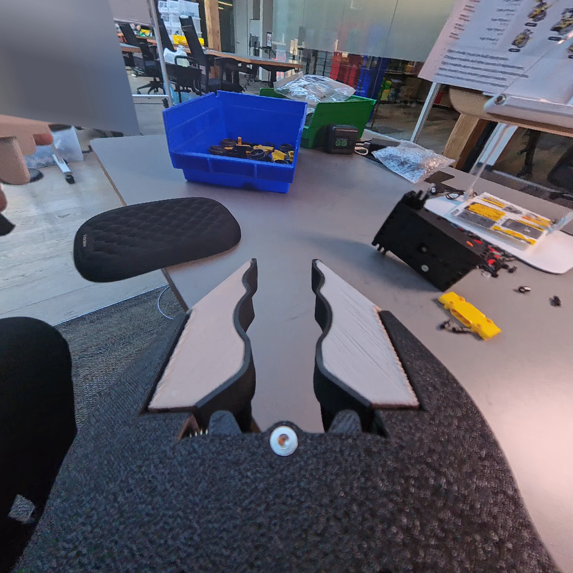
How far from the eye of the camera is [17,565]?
4.1 centimetres

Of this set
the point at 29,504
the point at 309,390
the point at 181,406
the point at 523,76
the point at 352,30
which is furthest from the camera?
the point at 352,30

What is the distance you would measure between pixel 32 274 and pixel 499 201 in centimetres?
175.3

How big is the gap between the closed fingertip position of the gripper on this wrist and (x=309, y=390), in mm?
101

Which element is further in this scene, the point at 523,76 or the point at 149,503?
the point at 523,76

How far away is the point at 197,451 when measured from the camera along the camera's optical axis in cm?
5.0

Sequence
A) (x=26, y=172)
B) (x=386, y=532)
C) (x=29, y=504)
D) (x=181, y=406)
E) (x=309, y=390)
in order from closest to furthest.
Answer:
1. (x=386, y=532)
2. (x=181, y=406)
3. (x=309, y=390)
4. (x=26, y=172)
5. (x=29, y=504)

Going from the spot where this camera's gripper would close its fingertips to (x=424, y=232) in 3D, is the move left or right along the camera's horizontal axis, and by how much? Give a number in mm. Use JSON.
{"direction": "right", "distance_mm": 152}

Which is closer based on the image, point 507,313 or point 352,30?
point 507,313

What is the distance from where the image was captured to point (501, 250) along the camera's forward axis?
35.7 centimetres

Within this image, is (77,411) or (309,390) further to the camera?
(77,411)

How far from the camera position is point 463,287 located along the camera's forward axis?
29.0 centimetres

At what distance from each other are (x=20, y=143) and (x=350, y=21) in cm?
550.1

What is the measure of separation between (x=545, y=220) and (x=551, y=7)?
12.45 inches

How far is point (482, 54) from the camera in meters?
0.325

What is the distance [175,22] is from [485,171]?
5540mm

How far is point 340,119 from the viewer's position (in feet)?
2.152

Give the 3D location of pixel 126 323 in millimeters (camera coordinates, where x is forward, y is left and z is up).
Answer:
(994, 661, -151)

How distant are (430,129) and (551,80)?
5.839m

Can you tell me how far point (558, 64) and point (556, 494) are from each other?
44.7 cm

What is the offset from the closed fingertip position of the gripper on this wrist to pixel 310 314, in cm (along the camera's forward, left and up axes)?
(8.5, -2.3, -4.2)

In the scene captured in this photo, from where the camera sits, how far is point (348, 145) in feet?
2.040

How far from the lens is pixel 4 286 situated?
3.500 ft

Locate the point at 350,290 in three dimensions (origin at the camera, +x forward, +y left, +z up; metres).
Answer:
(0.107, -0.028, -0.002)

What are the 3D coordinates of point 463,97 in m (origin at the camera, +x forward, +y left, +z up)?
(0.345, -0.254, 0.271)

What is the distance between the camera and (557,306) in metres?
0.281

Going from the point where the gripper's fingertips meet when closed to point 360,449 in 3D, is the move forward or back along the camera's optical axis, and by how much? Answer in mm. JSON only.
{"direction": "back", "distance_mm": 102}
